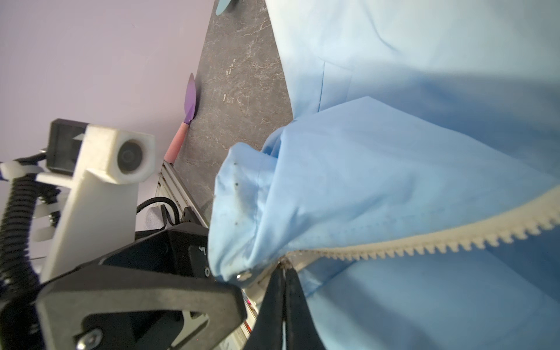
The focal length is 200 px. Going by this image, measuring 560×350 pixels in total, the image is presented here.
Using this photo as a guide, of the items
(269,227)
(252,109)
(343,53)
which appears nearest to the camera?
(269,227)

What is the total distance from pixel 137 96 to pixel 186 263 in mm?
495

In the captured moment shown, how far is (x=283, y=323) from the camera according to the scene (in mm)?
65

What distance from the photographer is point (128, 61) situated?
1.460 feet

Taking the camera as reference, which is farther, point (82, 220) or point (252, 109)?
point (252, 109)

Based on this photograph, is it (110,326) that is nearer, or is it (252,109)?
(110,326)

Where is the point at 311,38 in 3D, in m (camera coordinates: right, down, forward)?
(0.025, -0.108, 0.174)

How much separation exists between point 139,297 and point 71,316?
0.083ft

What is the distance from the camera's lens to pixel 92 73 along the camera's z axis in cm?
41.7

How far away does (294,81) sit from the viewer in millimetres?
215

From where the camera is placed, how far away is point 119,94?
0.460 meters

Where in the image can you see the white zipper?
(425,239)

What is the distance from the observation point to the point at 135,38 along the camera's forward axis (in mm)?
437

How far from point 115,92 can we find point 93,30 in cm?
11.1

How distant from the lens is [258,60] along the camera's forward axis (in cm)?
33.3

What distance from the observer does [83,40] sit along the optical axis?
1.285 feet

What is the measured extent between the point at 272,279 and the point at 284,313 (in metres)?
0.015

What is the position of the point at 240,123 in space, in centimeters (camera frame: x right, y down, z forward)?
(-7.7, -7.7, 35.6)
